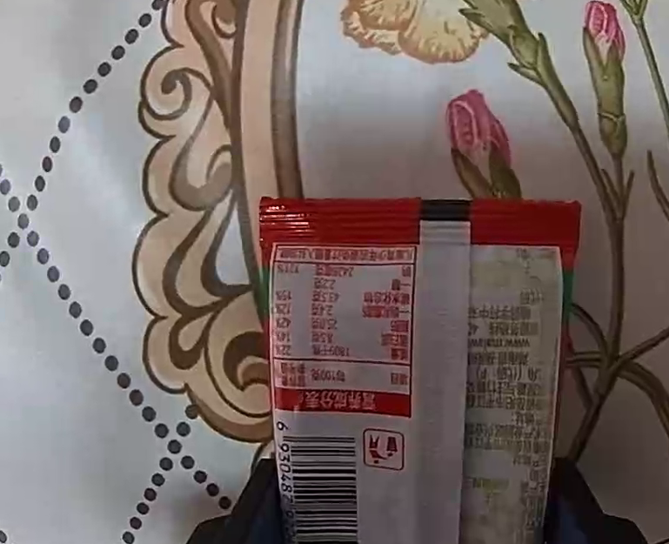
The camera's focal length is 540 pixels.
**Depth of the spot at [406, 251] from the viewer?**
The camera is 9 cm from the spot at [406, 251].

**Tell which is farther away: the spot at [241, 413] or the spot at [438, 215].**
The spot at [241, 413], I'd say.

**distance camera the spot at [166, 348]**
About 12 cm.

